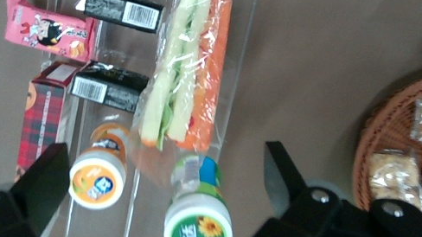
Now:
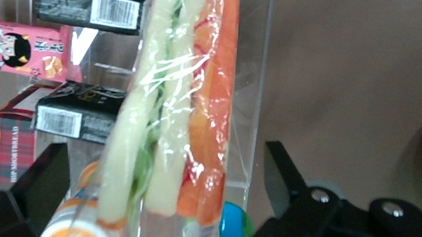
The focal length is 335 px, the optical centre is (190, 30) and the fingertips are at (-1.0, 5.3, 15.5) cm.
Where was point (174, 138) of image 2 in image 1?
[185, 100]
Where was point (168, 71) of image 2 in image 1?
[182, 61]
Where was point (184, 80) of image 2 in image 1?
[192, 67]
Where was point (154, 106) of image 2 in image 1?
[173, 81]
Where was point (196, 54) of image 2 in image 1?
[200, 52]
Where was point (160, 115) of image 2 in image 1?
[177, 86]
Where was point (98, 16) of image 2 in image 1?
[128, 17]
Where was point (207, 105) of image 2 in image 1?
[206, 83]
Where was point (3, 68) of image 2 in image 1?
[37, 46]
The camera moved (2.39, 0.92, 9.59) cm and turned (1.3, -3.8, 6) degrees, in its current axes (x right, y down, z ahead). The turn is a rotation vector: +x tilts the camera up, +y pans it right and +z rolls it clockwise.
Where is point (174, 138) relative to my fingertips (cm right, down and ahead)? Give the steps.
Same point in image 1: (185, 100)
Lens distortion: small
With the camera's turn undone = (185, 100) rotated by (-1.3, 3.8, -6) degrees = (215, 107)
Shift in x = 215 − 174 = 41 px
Pixels from centre = 215 − 190 = 25 px
Depth = (focal length × move right − pixels from centre × move ahead) / shift = (335 × 2.39 − 25 × 9.59) / 41 = (800.65 − 239.75) / 41 = 560.9 / 41 = 13.7 cm
Right of the camera = (x − centre x) × depth / focal length = (174 − 190) × 13.7 / 335 = -0.7 cm
Down from the camera = (y − centre y) × depth / focal length = (138 − 30) × 13.7 / 335 = 4.4 cm
From the fingertips = (right, down, depth) − fingertips = (-0.7, 4.4, 13.7) − (-1.0, 5.3, 15.5) = (0.3, -0.9, -1.8) cm
If I closed now, would that point be between the fingertips? maybe
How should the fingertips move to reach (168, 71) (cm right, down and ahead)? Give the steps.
Same point in image 1: (182, 61)
Lens distortion: small
With the camera's turn undone = (182, 61) rotated by (-1.3, 3.8, -6) degrees = (208, 68)
Shift in x = 208 − 168 = 40 px
Pixels from centre = 208 − 190 = 18 px
Depth = (focal length × move right − pixels from centre × move ahead) / shift = (335 × 2.39 − 18 × 9.59) / 40 = (800.65 − 172.62) / 40 = 628.03 / 40 = 15.7 cm
Right of the camera = (x − centre x) × depth / focal length = (168 − 190) × 15.7 / 335 = -1.0 cm
Down from the camera = (y − centre y) × depth / focal length = (71 − 30) × 15.7 / 335 = 1.9 cm
From the fingertips = (right, down, depth) − fingertips = (-1.0, 1.9, 15.7) − (-1.0, 5.3, 15.5) = (0.0, -3.4, 0.2) cm
If I closed now, would that point be between the fingertips? no
